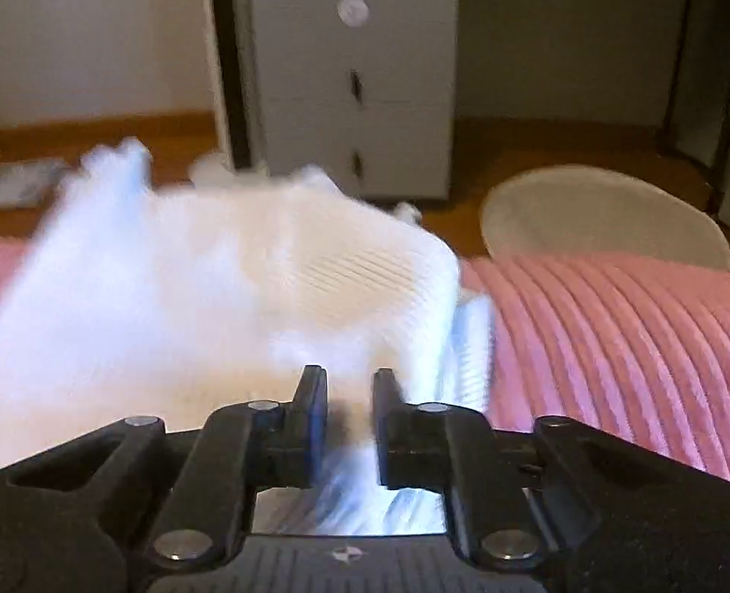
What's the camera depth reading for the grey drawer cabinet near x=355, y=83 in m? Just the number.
1.064
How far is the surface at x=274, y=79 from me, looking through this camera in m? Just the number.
1.065
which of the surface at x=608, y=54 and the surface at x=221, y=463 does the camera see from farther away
surface at x=608, y=54
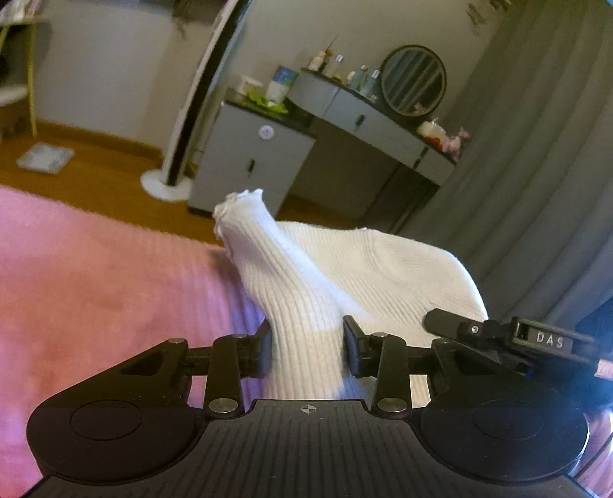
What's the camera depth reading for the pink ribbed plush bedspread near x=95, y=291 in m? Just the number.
0.202
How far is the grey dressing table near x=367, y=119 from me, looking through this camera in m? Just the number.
1.099
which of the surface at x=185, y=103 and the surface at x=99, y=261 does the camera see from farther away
surface at x=185, y=103
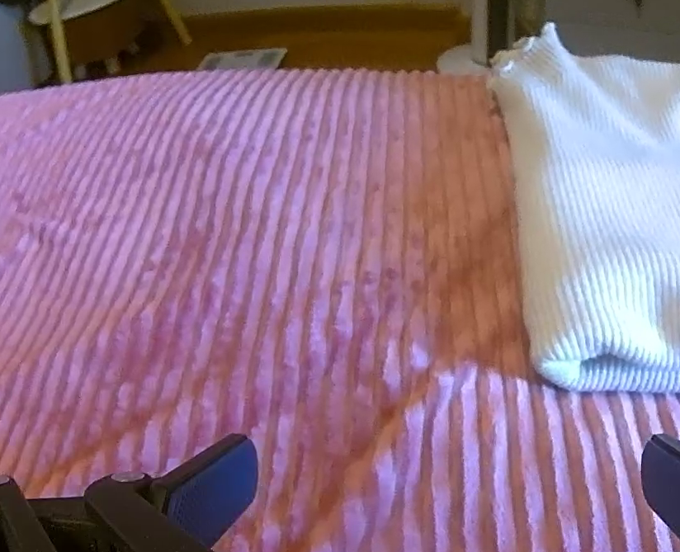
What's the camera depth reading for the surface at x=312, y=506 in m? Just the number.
0.260
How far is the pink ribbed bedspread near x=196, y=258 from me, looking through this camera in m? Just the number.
0.389
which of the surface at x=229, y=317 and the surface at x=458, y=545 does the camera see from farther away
surface at x=229, y=317
